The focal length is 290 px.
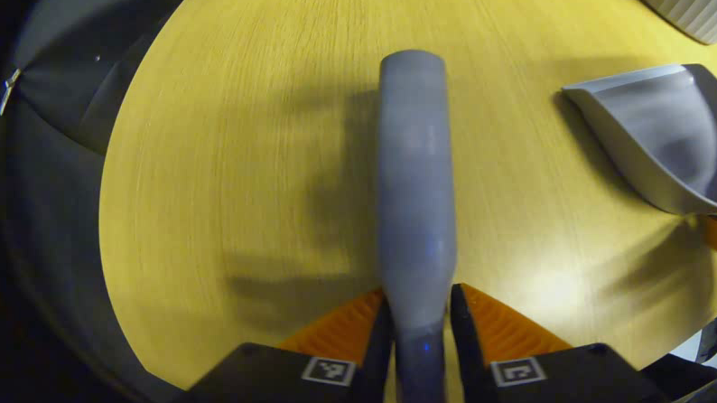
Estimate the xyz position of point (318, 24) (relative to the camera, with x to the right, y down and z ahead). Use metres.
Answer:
(-0.042, -0.158, 0.194)

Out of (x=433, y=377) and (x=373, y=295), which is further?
(x=373, y=295)

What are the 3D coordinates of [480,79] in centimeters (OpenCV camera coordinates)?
(7.5, -8.6, 15.4)

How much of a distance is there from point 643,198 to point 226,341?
0.28 m

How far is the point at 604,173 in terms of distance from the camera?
126 millimetres

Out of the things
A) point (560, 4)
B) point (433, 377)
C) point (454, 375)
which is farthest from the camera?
point (560, 4)

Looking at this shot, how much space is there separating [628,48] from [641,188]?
15.6 cm

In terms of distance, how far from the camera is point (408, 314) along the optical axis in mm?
109

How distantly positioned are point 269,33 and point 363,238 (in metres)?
0.21

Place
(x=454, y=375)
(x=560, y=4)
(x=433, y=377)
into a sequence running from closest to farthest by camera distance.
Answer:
(x=433, y=377)
(x=454, y=375)
(x=560, y=4)

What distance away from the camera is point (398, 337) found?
0.11 metres

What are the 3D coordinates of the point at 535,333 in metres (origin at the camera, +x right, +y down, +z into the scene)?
(0.059, 0.059, 0.081)

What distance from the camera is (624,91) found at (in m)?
0.13

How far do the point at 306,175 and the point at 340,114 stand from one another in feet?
0.15

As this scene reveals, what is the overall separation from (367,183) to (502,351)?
11.1 cm

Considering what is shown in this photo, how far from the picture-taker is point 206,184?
0.18 metres

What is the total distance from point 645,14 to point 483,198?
336 millimetres

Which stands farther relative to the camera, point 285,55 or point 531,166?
point 285,55

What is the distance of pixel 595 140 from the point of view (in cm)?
13.1

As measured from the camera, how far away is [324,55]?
18.3 cm

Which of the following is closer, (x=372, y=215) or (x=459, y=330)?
(x=459, y=330)

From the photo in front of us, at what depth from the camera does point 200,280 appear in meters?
0.16

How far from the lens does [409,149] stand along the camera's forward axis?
0.11 m
